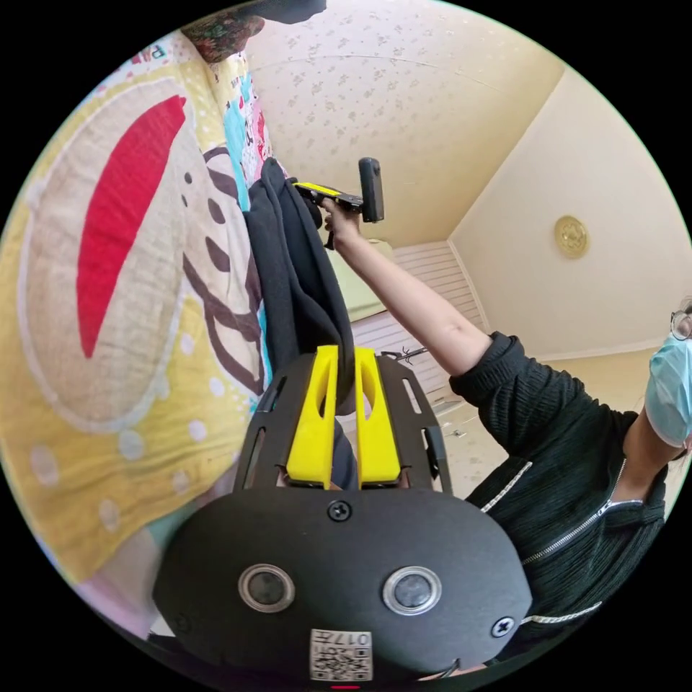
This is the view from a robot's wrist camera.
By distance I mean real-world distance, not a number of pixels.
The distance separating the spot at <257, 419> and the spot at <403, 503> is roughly 6.3 centimeters.
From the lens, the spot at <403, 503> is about 4.7 centimeters away.
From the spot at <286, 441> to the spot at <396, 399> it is 4.9 centimeters.
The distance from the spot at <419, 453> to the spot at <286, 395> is 6.1 centimeters.
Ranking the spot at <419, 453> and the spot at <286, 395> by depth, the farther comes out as the spot at <286, 395>.
